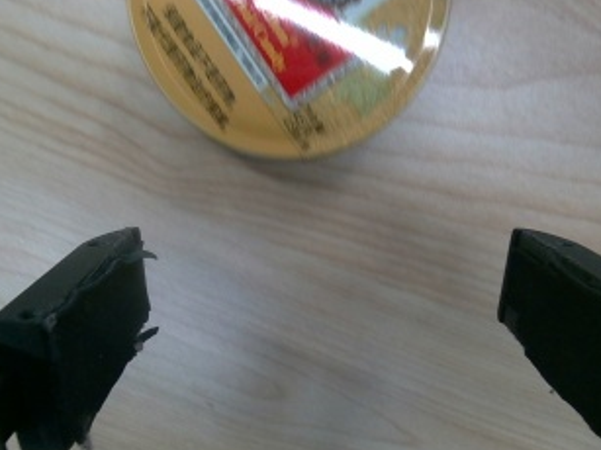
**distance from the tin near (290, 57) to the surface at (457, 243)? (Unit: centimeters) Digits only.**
7.4

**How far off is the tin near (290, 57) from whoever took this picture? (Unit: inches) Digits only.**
3.6

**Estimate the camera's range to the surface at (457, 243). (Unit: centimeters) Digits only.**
12.9

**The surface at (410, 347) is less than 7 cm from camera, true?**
No

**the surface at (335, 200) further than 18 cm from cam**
No

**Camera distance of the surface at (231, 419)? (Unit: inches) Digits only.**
5.5

